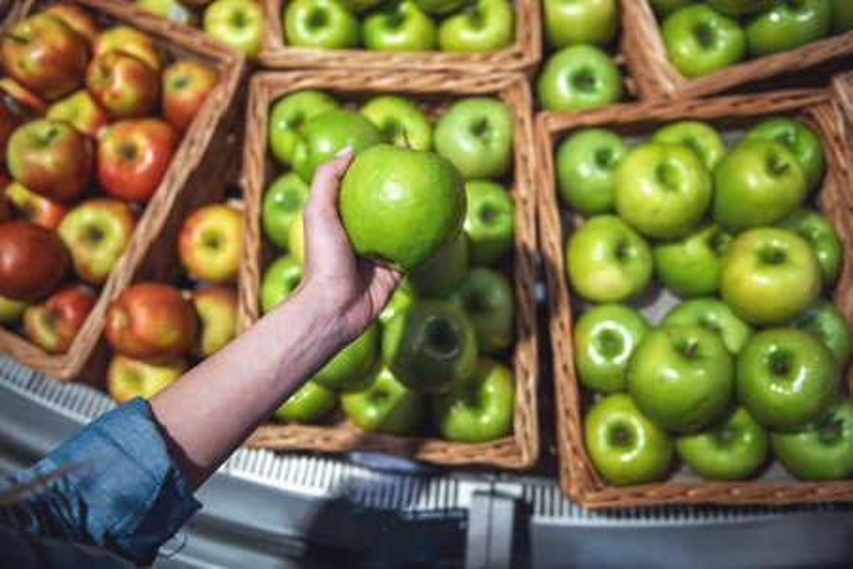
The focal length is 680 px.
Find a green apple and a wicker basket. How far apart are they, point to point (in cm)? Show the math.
Green apple: at (402, 205), depth ≈ 41.9 cm
Wicker basket: at (520, 264), depth ≈ 58.5 cm
Difference in the image plane ≈ 10.1 cm
Depth difference = 58.5 - 41.9 = 16.6 cm
Total distance = √(difference in the image plane² + depth difference²) = √(10.1² + 16.6²) = 19.4 cm
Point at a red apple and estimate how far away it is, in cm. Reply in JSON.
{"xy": [150, 321], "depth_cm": 55.6}
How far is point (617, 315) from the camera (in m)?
0.585
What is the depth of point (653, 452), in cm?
54.6
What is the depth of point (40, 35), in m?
0.624
